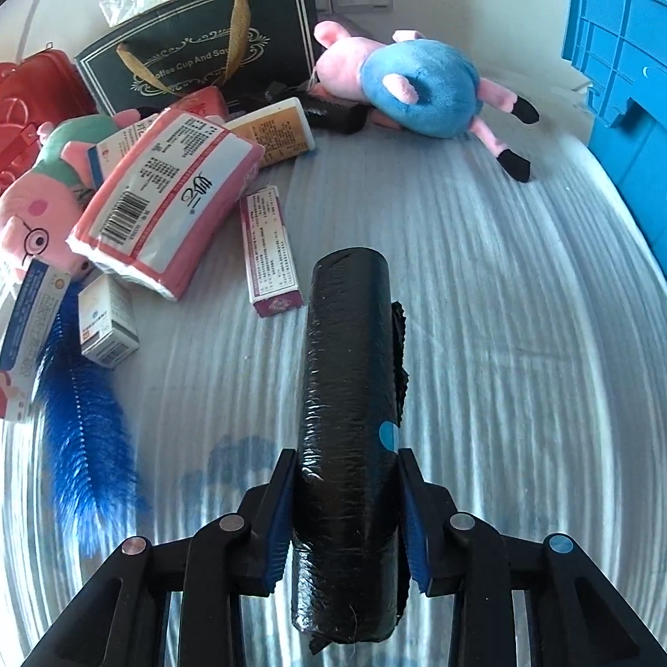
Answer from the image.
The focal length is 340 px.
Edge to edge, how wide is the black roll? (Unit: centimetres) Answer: ~3.3 centimeters.
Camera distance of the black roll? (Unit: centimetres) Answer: ~11.1 centimeters.
